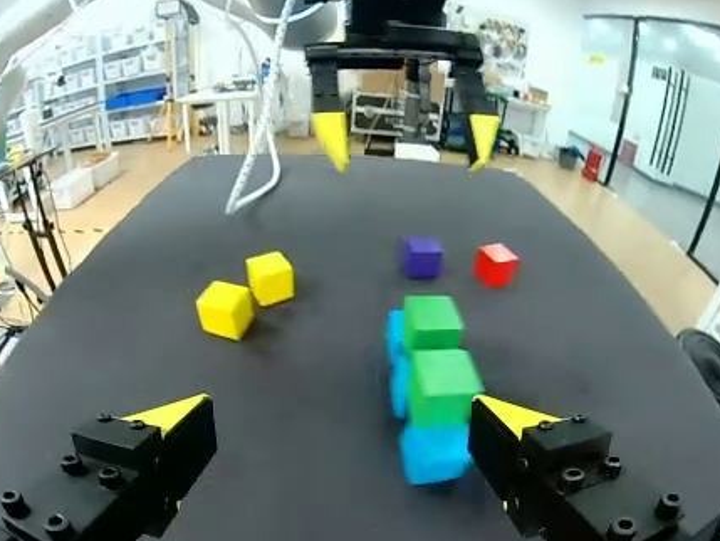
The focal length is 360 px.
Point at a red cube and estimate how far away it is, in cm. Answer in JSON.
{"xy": [495, 264], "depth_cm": 32.3}
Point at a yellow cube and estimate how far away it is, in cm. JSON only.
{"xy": [227, 309], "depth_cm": 24.1}
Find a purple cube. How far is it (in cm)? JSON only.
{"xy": [420, 256], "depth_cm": 32.7}
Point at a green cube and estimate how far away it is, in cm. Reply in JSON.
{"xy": [447, 382], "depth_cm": 16.4}
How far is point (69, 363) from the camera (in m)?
0.210
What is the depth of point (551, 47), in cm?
342.6
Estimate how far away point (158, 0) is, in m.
2.699
